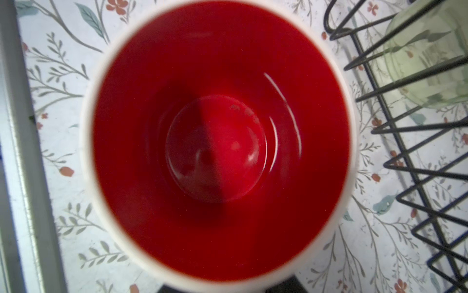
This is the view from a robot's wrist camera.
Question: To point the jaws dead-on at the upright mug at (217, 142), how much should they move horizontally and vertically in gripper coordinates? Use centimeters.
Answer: left by 1; up by 4

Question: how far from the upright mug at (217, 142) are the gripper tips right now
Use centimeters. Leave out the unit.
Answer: 5

